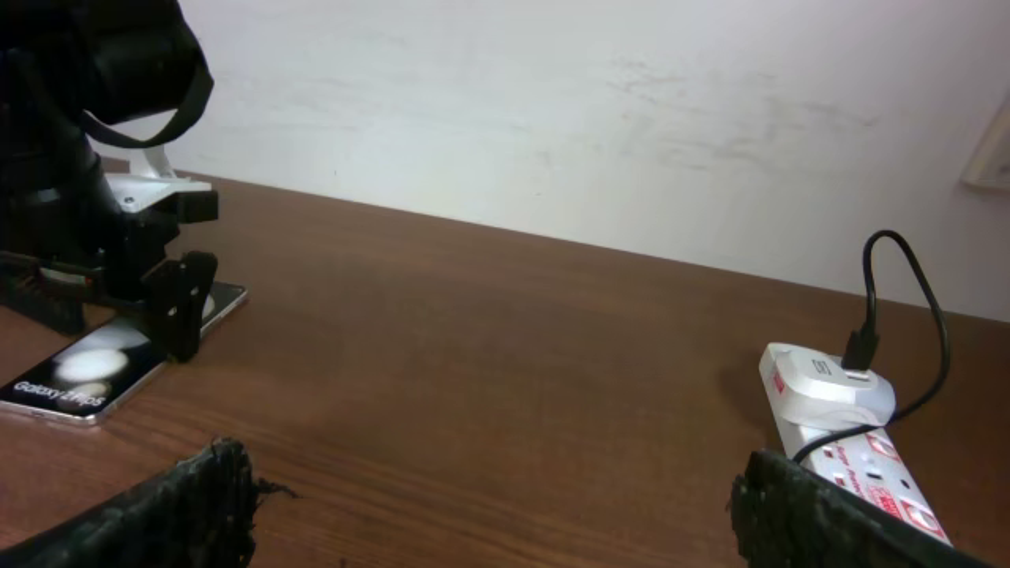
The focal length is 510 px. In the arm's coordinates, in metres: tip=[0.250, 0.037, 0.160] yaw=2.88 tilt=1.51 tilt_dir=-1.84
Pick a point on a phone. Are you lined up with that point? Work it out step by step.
Phone: pixel (74, 387)
Where the gripper would land if it went straight down: below the picture
Gap right in the picture ≈ -0.263 m
Gap up in the picture ≈ 0.189 m
Picture right, in the arm's axes = (cos(yaw), sin(yaw)) = (cos(2.88), sin(2.88)) = (-0.966, 0.259)
Picture up, in the arm's axes = (-sin(yaw), cos(yaw)) = (-0.259, -0.966)
Move = gap right × picture right + gap up × picture up = -0.263 × (-0.966, 0.259) + 0.189 × (-0.259, -0.966) = (0.205, -0.251) m
Goal = tip + move = (0.250, 0.037) + (0.205, -0.251) = (0.455, -0.214) m
Length of the move = √(0.205² + (-0.251)²) = 0.324 m
Lined up (within 0.02 m)? 0.324 ≥ 0.02, so no
